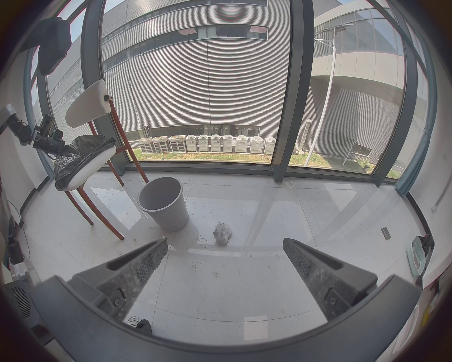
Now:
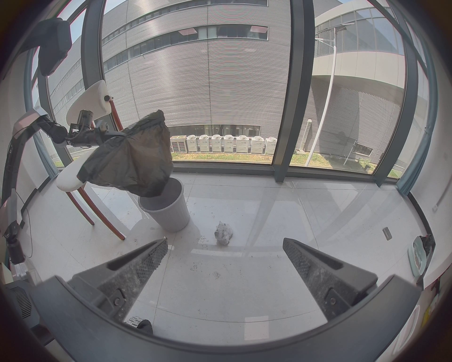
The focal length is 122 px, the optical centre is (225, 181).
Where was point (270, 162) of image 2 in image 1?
[269, 162]
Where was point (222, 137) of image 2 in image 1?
[221, 137]
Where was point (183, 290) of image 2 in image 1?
[182, 290]
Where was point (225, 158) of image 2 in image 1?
[224, 157]
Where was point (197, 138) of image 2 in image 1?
[196, 138]
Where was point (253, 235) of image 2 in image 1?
[252, 235]
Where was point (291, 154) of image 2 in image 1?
[290, 154]
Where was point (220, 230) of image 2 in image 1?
[219, 230]
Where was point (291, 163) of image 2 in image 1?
[290, 163]
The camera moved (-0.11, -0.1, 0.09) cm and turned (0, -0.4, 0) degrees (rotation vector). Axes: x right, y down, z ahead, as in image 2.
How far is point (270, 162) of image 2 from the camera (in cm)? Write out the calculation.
In image 1: (269, 162)
Lens distortion: small
Without the rotation = (269, 162) rotated by (0, 0.4, 0) degrees = (270, 162)
Disparity in x = 270 − 270 = 0 px, too small to triangulate
Depth ≈ 100.9 cm
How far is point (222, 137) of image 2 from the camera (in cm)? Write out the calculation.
In image 1: (221, 137)
Lens distortion: small
Without the rotation = (221, 137) rotated by (0, 0.4, 0) degrees = (222, 137)
Disparity in x = 222 − 222 = 0 px, too small to triangulate
Depth ≈ 90.5 cm
